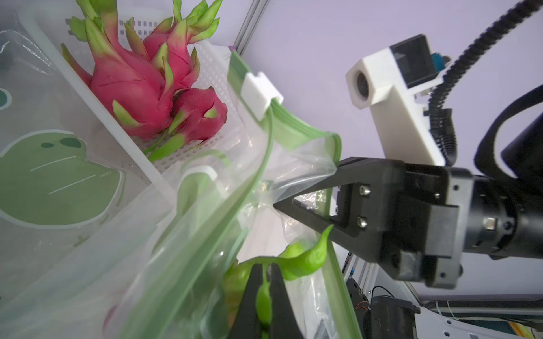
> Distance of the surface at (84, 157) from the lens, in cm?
21.8 centimeters
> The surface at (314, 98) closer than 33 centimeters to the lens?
No
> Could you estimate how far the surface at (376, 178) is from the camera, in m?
0.128 meters
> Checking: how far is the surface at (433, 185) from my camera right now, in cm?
11.2 centimeters
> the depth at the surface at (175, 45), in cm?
33.4 centimeters
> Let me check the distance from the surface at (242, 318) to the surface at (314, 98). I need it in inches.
24.1 inches
